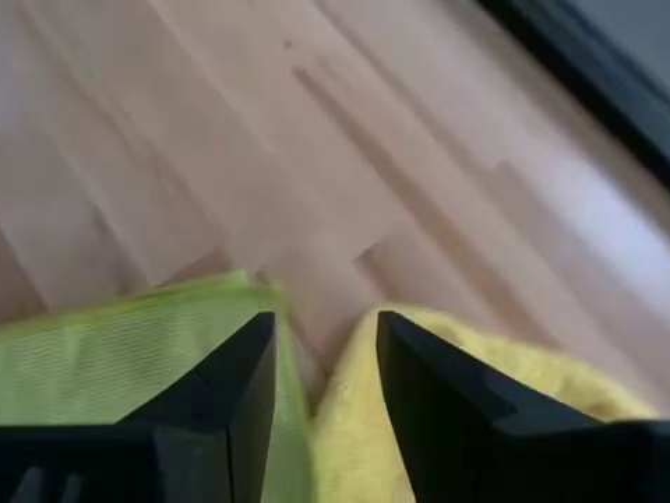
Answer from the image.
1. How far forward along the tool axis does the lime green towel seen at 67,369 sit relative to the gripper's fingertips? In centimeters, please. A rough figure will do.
7 cm
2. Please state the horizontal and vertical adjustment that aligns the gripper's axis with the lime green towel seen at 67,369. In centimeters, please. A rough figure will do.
11 cm to the left, then 6 cm down
